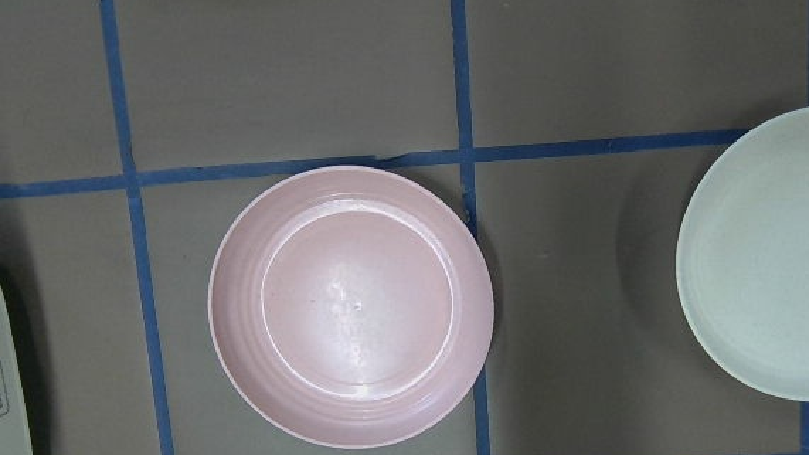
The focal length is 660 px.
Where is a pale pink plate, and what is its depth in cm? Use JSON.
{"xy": [350, 304], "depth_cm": 48.7}
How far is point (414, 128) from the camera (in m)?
0.468
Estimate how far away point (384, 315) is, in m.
0.488
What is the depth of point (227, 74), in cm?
46.5
